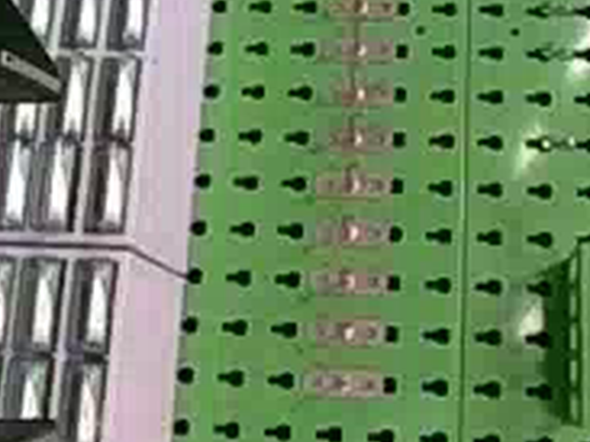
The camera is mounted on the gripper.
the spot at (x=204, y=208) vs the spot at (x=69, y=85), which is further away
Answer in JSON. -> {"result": "spot at (x=204, y=208)"}
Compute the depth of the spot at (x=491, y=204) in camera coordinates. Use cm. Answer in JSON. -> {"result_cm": 69.1}
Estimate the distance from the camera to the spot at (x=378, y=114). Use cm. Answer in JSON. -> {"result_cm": 73.1}
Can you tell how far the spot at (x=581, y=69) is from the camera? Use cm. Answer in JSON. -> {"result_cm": 71.1}
